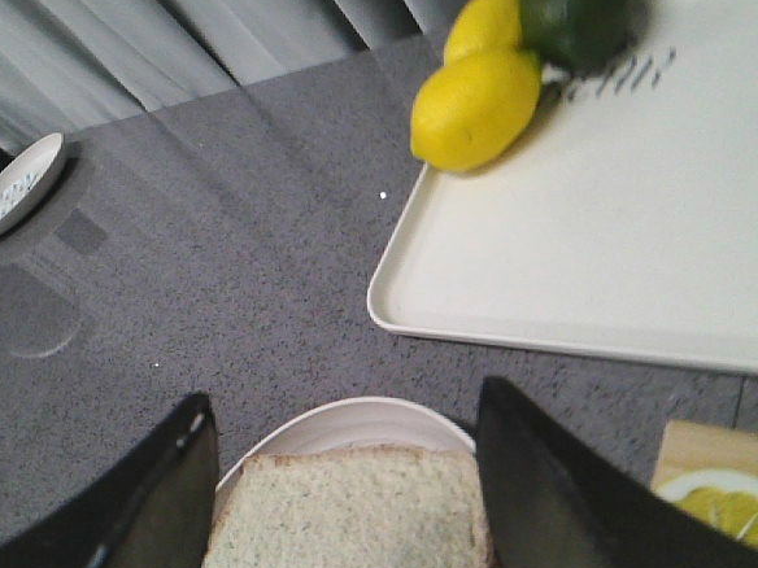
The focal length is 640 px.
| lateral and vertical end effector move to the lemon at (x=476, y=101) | 7.8 cm to the right and 2.4 cm up. |
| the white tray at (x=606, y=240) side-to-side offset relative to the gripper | 13.4 cm to the right. |
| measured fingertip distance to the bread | 16.5 cm. |
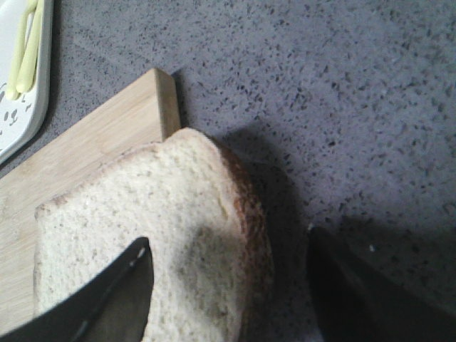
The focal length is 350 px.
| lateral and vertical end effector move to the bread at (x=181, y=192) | 2.2 cm to the left and 0.9 cm up. |
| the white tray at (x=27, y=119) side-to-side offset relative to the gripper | 19.0 cm to the left. |
